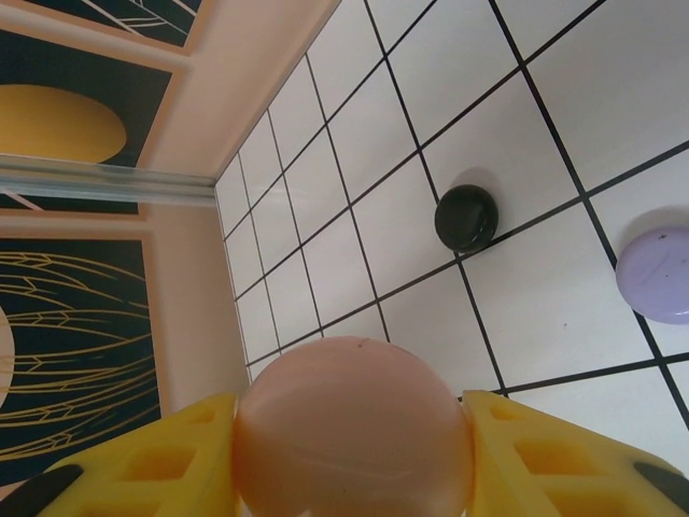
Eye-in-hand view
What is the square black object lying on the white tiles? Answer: The black object on the white tiles is round, not square.
Depth of the closed black case at <466, 219> from the viewer? Use inches. Answer: Maybe 11.8 inches.
Let me know the depth of the closed lavender case at <659, 273>. Use inches. Answer: 8.2 inches, roughly.
What's the depth to the spot at <52, 291>? Use inches. Answer: I'd estimate 22.8 inches.
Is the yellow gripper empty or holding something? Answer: The yellow gripper is holding a rounded pinkish object.
What distance separates the closed lavender case at <659, 273> from the spot at <101, 365>? Use inches. Answer: About 24.8 inches.
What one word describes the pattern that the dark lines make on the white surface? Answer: Grid
